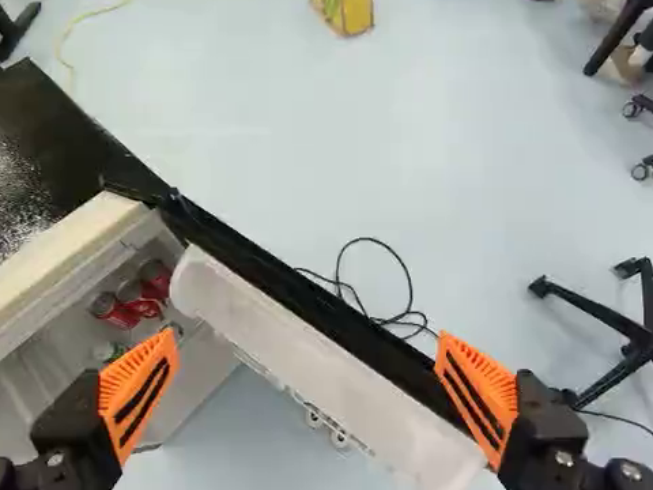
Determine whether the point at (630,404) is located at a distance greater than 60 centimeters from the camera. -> Yes
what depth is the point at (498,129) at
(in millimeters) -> Approximately 1583 millimeters.
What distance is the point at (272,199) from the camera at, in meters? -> Its depth is about 1.374 meters.
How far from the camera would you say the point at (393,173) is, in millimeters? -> I'd say 1450 millimeters.
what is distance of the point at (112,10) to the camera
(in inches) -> 82.1 inches from the camera.
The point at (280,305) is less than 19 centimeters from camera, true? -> No
